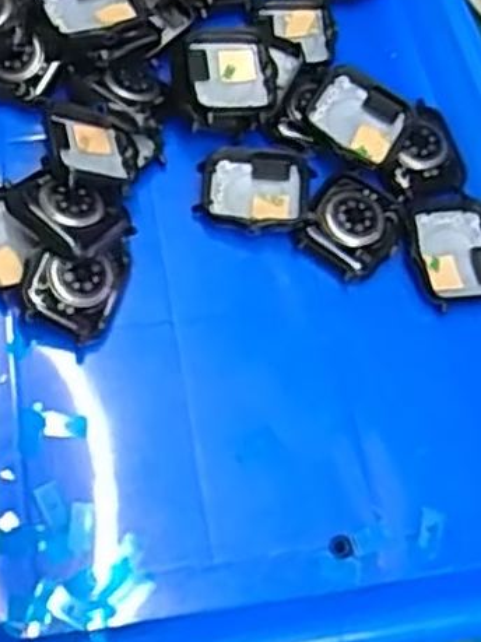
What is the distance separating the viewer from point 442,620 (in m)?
0.318

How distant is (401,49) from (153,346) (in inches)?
7.42

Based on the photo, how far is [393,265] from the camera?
381 millimetres

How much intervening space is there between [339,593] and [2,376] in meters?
0.140

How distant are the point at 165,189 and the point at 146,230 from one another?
21 mm

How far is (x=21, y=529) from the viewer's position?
0.325 meters

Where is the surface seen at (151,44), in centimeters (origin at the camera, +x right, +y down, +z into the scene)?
(-3.9, -12.2, 39.0)

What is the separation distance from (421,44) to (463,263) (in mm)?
114

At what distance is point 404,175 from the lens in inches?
15.41

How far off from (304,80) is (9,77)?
12.9 cm

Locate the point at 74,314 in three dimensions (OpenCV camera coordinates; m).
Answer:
(-0.062, -0.003, 0.342)

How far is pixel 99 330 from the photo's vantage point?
348mm

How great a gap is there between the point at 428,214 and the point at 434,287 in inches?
1.27

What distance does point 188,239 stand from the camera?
379 mm

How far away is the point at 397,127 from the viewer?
39.4 centimetres

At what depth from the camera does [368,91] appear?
15.59 inches

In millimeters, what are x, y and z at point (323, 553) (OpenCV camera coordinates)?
(28, 78, 340)

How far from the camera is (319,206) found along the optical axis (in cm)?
38.1
